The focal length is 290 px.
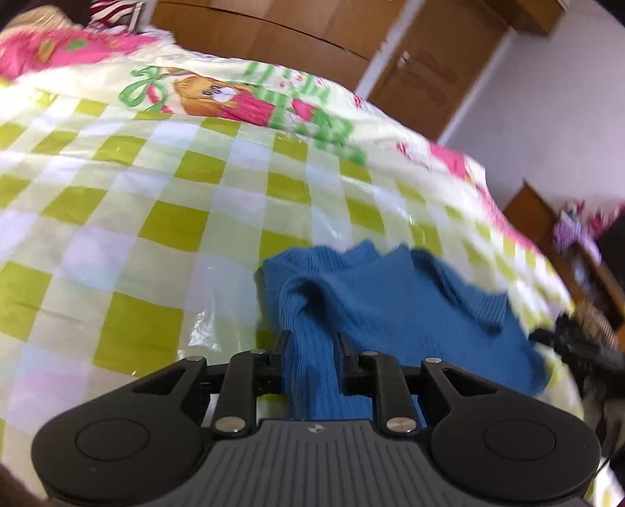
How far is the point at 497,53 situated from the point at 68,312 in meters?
3.533

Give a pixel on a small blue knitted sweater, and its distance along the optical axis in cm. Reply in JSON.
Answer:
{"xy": [395, 308], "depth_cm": 25.4}

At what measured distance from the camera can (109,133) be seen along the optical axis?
28.3 centimetres

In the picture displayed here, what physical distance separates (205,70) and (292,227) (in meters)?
0.600

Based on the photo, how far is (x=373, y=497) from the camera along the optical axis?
1.53 inches

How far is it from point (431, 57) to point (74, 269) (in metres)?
3.053

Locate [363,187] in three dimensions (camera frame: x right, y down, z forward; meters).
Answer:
(0.076, -0.130, 0.437)

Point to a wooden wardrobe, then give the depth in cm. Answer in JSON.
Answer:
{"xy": [281, 27], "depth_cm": 147.4}

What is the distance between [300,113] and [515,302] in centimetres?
60.7

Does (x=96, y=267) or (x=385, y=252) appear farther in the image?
(x=385, y=252)

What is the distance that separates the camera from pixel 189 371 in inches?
3.24

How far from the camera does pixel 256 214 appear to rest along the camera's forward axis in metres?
0.298

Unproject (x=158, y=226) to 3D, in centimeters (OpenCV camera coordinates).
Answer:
(-13.7, -4.0, 22.9)

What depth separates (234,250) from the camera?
25.1 cm

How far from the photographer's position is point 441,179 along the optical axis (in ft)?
1.857

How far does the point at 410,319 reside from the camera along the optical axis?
256 mm

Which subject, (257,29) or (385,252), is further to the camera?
(257,29)

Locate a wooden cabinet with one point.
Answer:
(578, 257)

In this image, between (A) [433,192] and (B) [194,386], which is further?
(A) [433,192]

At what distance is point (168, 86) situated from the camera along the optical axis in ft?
1.240
